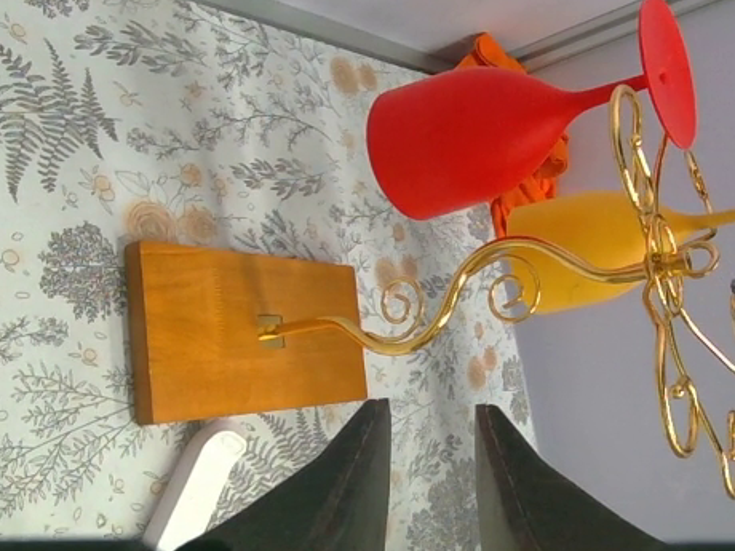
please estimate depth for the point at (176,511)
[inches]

Roughly 17.6 in.

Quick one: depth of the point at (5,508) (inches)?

Looks like 15.4 in.

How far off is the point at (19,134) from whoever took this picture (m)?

0.443 m.

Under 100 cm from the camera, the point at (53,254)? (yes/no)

yes

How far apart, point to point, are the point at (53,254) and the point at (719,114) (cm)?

That's roughly 71.6 cm.

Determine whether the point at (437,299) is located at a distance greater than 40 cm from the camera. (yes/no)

yes

